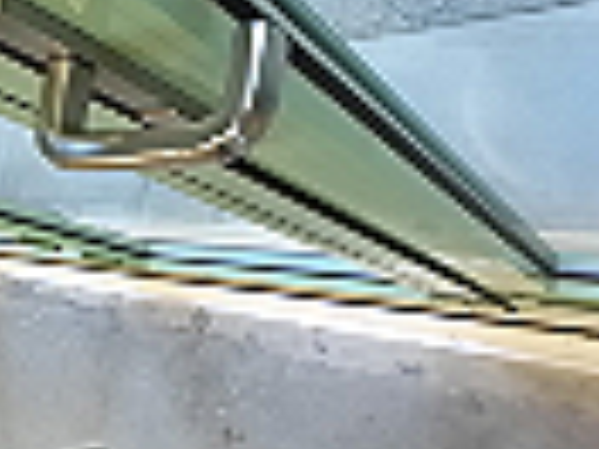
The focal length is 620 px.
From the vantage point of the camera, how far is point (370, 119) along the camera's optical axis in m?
0.402

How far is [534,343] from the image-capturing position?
44.68 inches

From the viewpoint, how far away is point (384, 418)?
1238 mm

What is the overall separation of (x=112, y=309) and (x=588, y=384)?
1.171m

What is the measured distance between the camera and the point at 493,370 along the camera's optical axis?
1.157m

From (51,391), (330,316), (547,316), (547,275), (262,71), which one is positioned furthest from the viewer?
(51,391)

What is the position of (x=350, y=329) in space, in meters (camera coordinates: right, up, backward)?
(0.101, -0.219, -1.317)

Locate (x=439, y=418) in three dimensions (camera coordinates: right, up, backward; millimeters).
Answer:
(249, -353, -1185)

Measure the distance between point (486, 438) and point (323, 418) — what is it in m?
0.321

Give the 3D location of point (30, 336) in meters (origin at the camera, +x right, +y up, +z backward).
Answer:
(-0.846, -0.357, -1.857)

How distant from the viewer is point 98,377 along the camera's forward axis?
166.9cm

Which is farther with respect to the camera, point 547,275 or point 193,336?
point 193,336

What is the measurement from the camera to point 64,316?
179.5 centimetres

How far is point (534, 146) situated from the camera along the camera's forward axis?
128.7cm

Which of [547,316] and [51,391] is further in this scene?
[51,391]

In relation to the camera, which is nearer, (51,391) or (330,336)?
(330,336)

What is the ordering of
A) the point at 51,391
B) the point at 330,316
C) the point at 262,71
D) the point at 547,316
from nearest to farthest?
the point at 262,71 < the point at 547,316 < the point at 330,316 < the point at 51,391

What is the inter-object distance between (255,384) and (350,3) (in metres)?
0.902

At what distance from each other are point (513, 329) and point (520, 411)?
13.7 cm

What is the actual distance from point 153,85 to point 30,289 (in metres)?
1.813

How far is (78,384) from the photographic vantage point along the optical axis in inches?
67.01

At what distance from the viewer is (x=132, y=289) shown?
5.515 feet

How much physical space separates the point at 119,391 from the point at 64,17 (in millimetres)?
1513
